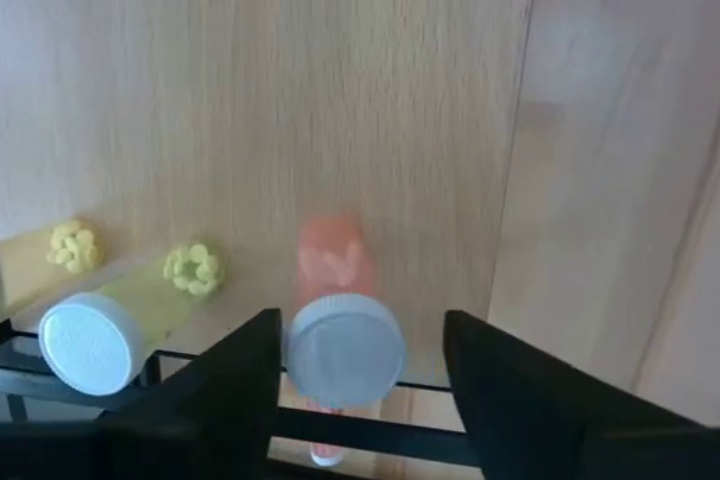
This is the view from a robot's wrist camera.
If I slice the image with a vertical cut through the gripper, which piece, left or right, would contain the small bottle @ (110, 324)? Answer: left
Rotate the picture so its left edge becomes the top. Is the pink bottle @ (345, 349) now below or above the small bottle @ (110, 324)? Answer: below
